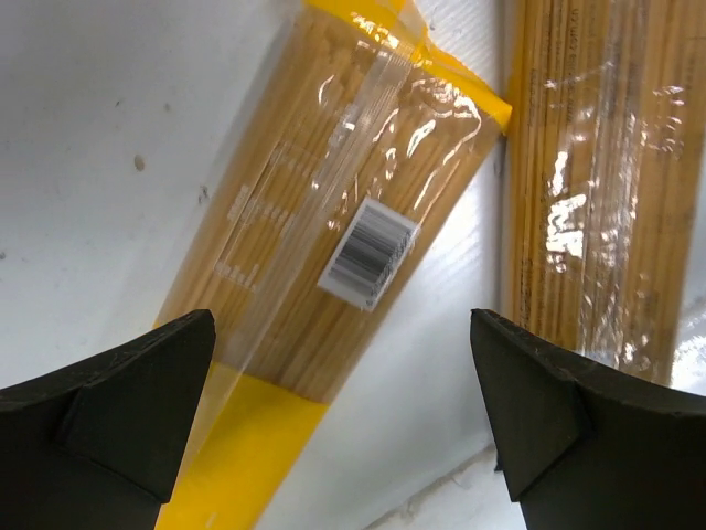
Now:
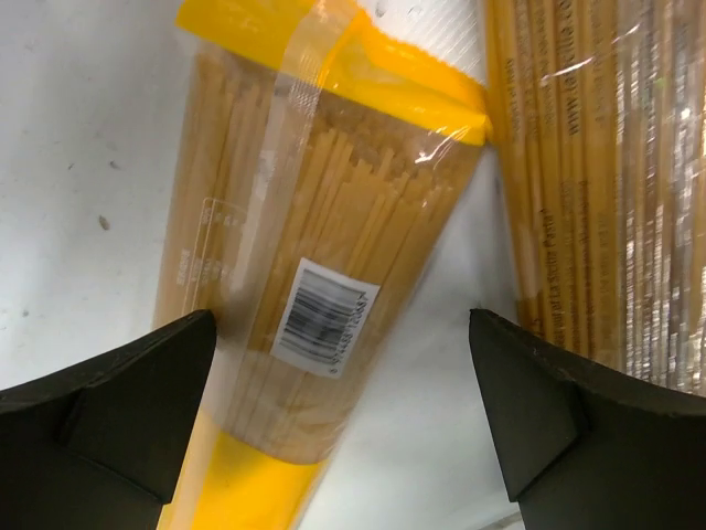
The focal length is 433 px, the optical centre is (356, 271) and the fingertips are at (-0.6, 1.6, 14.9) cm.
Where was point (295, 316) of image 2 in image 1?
[348, 248]
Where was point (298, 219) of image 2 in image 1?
[370, 163]
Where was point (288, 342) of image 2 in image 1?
[336, 273]
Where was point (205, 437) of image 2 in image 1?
[221, 384]
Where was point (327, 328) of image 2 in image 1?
[373, 259]
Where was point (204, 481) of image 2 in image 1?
[215, 423]
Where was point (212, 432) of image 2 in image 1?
[230, 378]
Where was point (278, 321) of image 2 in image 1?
[331, 252]
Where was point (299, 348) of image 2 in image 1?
[345, 278]
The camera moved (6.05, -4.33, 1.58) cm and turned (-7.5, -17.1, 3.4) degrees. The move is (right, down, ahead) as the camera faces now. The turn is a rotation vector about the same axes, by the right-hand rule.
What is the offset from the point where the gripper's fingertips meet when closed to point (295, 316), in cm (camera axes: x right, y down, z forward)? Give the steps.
Same point in image 1: (348, 248)
Lens distortion: small
Corrected for the turn = (348, 248) rotated by (7.5, 17.1, -3.4) degrees = (478, 184)
Parallax in x = 478 - 295 = 183 px
Pixels from centre = 478 - 356 = 122 px
Depth = (focal length * move right - pixels from centre * move ahead) / parallax = (433 * 6.05 - 122 * 1.58) / 183 = (2619.65 - 192.76) / 183 = 2426.89 / 183 = 13.3 cm
Right of the camera = (x - centre x) * depth / focal length = (295 - 356) * 13.3 / 433 = -1.9 cm
Down from the camera = (y - centre y) * depth / focal length = (316 - 271) * 13.3 / 433 = 1.4 cm
From the fingertips = (right, down, depth) - fingertips = (-1.9, 1.4, 13.3) - (-0.6, 1.6, 14.9) = (-1.3, -0.2, -1.6) cm
Between the fingers? maybe
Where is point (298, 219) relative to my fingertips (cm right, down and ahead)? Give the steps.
Same point in image 1: (370, 163)
Lens distortion: small
Corrected for the turn = (370, 163) rotated by (7.5, 17.1, -3.4) degrees = (499, 87)
Parallax in x = 499 - 298 = 201 px
Pixels from centre = 499 - 356 = 143 px
Depth = (focal length * move right - pixels from centre * move ahead) / parallax = (433 * 6.05 - 143 * 1.58) / 201 = (2619.65 - 225.94) / 201 = 2393.71 / 201 = 11.9 cm
Right of the camera = (x - centre x) * depth / focal length = (298 - 356) * 11.9 / 433 = -1.6 cm
Down from the camera = (y - centre y) * depth / focal length = (219 - 271) * 11.9 / 433 = -1.4 cm
From the fingertips = (right, down, depth) - fingertips = (-1.6, -1.4, 11.9) - (-0.6, 1.6, 14.9) = (-1.0, -3.0, -3.0) cm
Between the fingers? no
